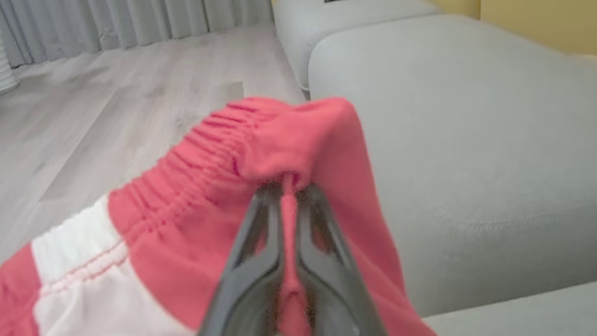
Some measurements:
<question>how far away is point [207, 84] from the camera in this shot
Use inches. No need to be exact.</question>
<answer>About 92 in</answer>
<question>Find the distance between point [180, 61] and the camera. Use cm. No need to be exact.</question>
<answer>About 284 cm</answer>
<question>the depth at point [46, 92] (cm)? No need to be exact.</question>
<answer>About 266 cm</answer>
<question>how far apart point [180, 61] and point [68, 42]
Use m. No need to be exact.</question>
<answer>About 1.19 m</answer>
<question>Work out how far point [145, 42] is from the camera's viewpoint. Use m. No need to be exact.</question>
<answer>About 3.44 m</answer>
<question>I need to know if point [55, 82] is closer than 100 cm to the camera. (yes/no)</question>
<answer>No</answer>
